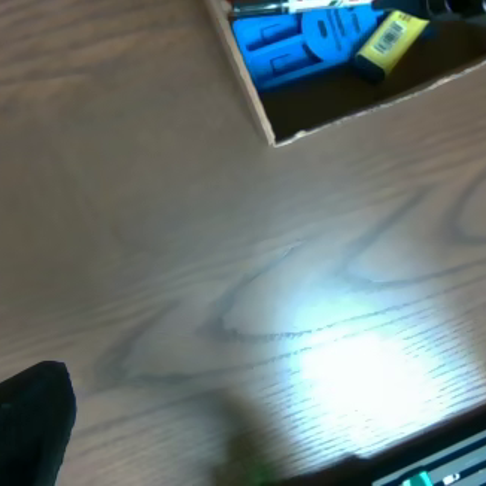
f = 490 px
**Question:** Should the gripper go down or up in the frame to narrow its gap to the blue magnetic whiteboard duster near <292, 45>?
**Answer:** up

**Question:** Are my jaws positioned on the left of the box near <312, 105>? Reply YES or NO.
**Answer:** YES

